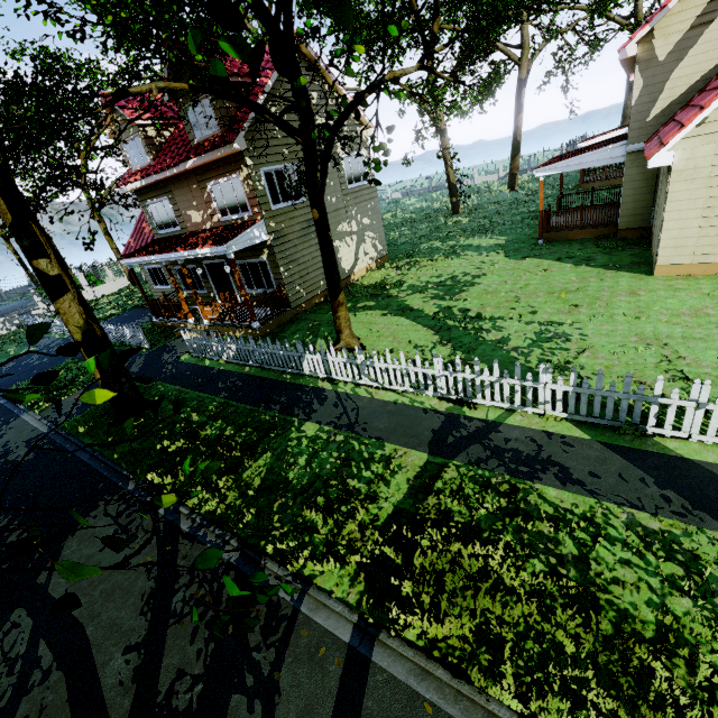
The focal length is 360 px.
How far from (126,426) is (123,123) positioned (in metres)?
17.7

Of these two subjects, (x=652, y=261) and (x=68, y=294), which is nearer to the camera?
(x=68, y=294)

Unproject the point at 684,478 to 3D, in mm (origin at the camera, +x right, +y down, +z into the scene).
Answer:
(4564, 1673, 5027)

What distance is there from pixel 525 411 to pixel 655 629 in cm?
369

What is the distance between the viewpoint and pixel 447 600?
4395mm

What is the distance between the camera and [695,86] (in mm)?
11812

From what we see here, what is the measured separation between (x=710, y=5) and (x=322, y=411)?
55.0 ft

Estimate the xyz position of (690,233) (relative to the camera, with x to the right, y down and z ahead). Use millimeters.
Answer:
(9148, -3452, 9906)

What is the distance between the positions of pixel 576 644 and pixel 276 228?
45.1 feet

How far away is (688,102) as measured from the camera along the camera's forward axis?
37.8 ft

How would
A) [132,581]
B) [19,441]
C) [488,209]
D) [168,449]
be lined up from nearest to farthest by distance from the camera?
[132,581]
[168,449]
[19,441]
[488,209]

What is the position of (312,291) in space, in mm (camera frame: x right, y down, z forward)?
(-2014, -2936, 15531)

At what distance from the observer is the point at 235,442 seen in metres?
8.16

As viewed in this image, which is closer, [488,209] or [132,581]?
[132,581]

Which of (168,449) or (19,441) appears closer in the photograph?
(168,449)

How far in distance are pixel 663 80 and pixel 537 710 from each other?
17.7m

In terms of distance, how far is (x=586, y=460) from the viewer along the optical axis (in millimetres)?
5645

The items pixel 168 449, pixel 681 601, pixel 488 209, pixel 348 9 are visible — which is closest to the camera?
pixel 348 9

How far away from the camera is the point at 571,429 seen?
6.29 metres

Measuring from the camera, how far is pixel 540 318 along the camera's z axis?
10.1m

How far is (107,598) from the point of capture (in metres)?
5.45

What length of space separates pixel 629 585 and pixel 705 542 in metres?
1.13

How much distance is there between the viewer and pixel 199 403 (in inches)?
400
